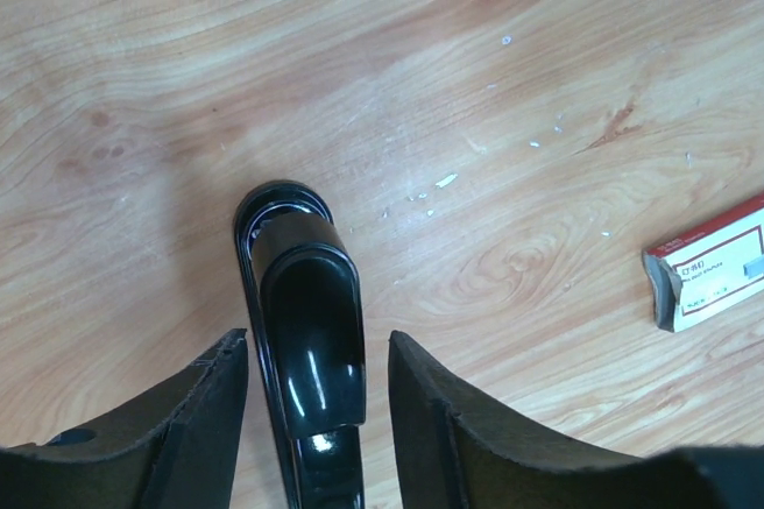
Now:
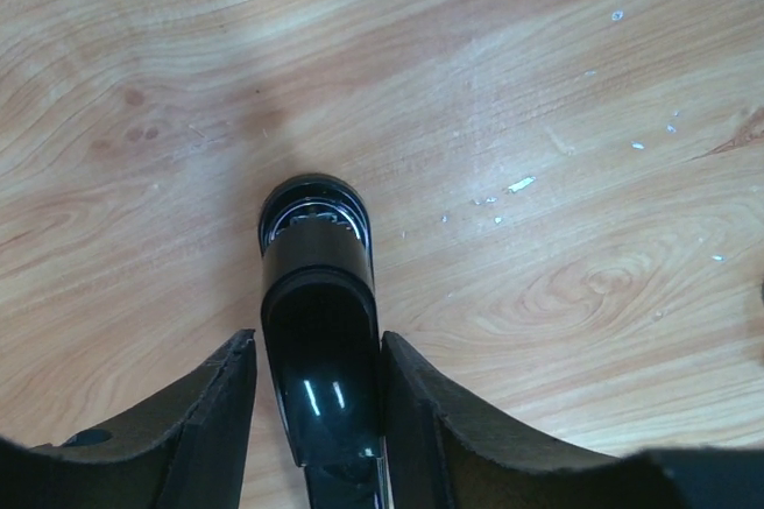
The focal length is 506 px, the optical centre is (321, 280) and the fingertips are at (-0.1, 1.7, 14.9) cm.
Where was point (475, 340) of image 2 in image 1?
[421, 322]
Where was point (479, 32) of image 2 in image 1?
[400, 54]
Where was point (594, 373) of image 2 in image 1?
[522, 342]
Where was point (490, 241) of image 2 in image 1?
[426, 232]
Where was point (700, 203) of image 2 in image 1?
[587, 189]
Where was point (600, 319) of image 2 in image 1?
[522, 294]
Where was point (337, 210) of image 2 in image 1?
[304, 210]
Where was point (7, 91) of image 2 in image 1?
out of view
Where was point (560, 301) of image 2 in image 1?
[488, 280]
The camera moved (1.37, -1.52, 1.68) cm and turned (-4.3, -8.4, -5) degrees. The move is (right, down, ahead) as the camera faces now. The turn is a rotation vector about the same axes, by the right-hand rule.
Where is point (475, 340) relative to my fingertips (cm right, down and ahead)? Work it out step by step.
In image 1: (421, 322)
Lens distortion: small
Without the rotation = (421, 322) rotated by (4.3, 8.4, 5) degrees = (498, 297)
Disparity in y = 297 − 340 = -43 px
Pixels from centre = 297 − 280 = 17 px
Depth = (focal length × move down − pixels from centre × move ahead) / disparity = (506 × (-1.52) − 17 × 1.68) / (-43) = (-769.12 − 28.56) / (-43) = -797.68 / (-43) = 18.6 cm
Right of the camera = (x − centre x) × depth / focal length = (475 − 321) × 18.6 / 506 = 5.7 cm
Down from the camera = (y − centre y) × depth / focal length = (340 − 280) × 18.6 / 506 = 2.2 cm
Offset = (right, down, depth) − fingertips = (5.7, 2.2, 18.6) − (-0.1, 1.7, 14.9) = (5.8, 0.5, 3.7) cm
If I closed now, would that point be between the fingertips? no
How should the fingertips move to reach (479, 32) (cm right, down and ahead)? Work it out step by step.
In image 1: (400, 54)
Lens distortion: small
Without the rotation = (400, 54) rotated by (4.3, 8.4, 5) degrees = (506, 9)
Disparity in x = 506 − 479 = 27 px
Pixels from centre = 506 − 321 = 185 px
Depth = (focal length × move right − pixels from centre × move ahead) / disparity = (506 × 1.37 − 185 × 1.68) / 27 = (693.22 − 310.8) / 27 = 382.42 / 27 = 14.2 cm
Right of the camera = (x − centre x) × depth / focal length = (479 − 321) × 14.2 / 506 = 4.4 cm
Down from the camera = (y − centre y) × depth / focal length = (32 − 280) × 14.2 / 506 = -7.0 cm
Offset = (right, down, depth) − fingertips = (4.4, -7.0, 14.2) − (-0.1, 1.7, 14.9) = (4.5, -8.7, -0.7) cm
If I closed now, would that point be between the fingertips? no
